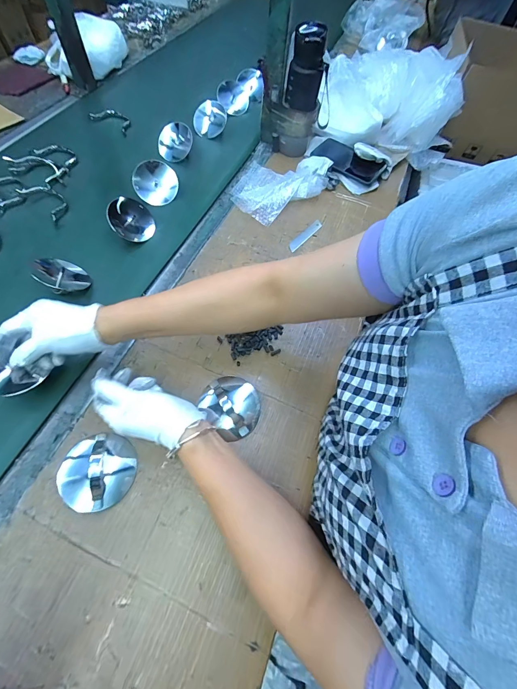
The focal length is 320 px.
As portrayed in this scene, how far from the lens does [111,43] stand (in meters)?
0.794

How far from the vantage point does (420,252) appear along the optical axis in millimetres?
238

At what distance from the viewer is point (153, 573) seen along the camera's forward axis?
0.372 m

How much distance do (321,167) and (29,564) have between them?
77.6 cm

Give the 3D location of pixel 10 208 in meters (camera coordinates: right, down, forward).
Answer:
(-0.472, -0.262, 0.569)

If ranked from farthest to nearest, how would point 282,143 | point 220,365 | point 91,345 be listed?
point 282,143 → point 220,365 → point 91,345

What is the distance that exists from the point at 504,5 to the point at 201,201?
1195 millimetres

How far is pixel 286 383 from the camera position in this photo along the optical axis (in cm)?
47.9

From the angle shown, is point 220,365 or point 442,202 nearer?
point 442,202

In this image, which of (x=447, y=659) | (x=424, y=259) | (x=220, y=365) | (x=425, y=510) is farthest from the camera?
(x=220, y=365)

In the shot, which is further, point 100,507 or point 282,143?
point 282,143

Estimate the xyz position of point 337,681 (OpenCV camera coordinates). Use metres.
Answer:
(0.058, 0.245, 0.266)

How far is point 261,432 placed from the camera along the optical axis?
1.464 ft

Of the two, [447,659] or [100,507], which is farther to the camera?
[100,507]

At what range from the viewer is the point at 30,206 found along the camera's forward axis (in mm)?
575

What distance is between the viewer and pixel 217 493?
343 millimetres

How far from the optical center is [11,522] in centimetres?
37.5

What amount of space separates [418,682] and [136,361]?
1.352 ft

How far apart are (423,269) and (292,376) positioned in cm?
27.9

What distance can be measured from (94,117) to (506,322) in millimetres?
953

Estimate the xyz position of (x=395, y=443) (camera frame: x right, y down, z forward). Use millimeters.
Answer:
(101, 70, 245)

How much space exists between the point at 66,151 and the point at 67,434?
0.610 metres

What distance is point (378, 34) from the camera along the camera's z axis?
3.270 feet
